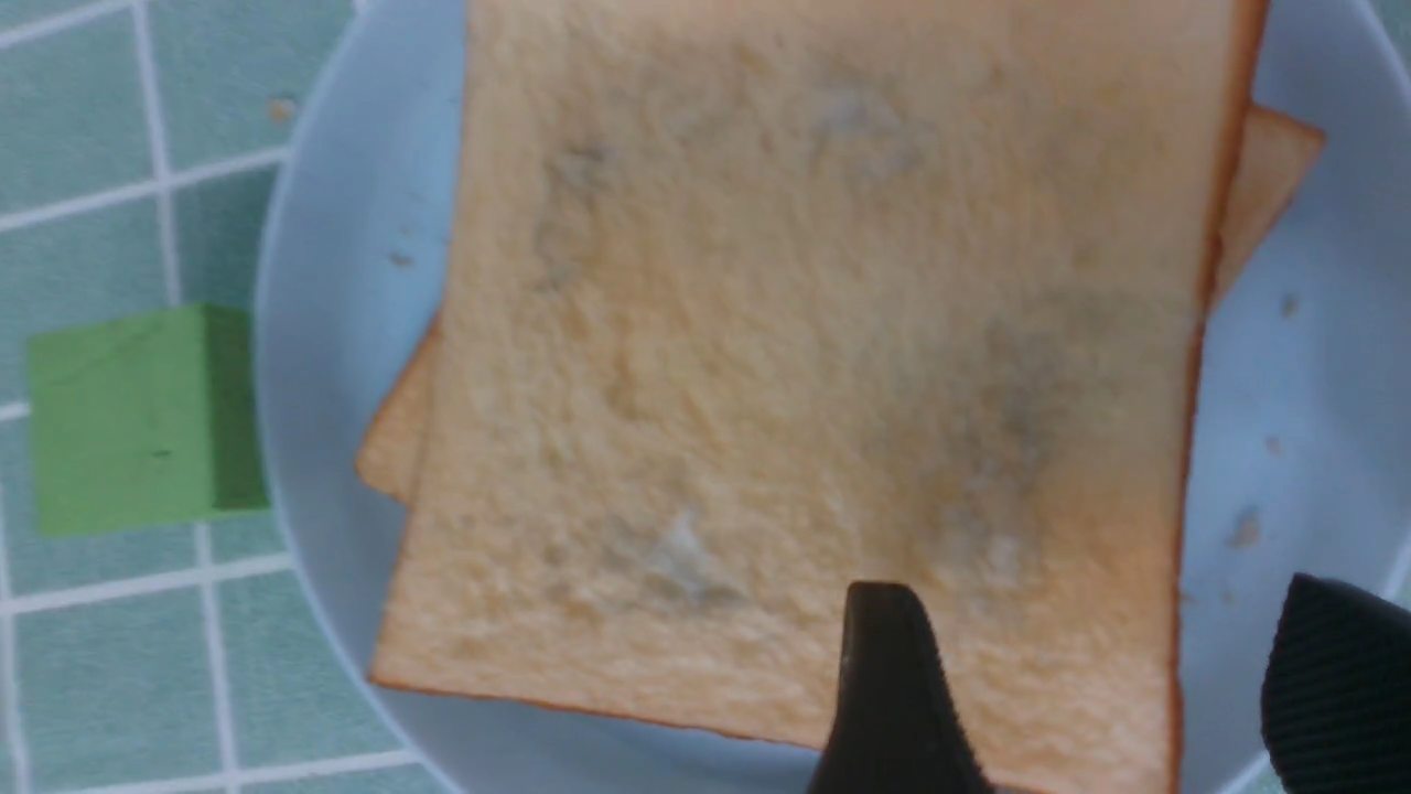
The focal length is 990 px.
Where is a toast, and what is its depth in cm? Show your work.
Position in the image: (830, 279)
Edges: (441, 315), (1193, 401)
Span in pixels = sqrt((1193 - 441)**2 + (401 - 315)**2) = 757 px
Actual span ~ 10.7 cm
Depth = focal length * actual span / span in pixels = 990 * 10.7 / 757 = 14.0 cm
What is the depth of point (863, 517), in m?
0.138
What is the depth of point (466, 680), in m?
0.148
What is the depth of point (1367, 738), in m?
0.100
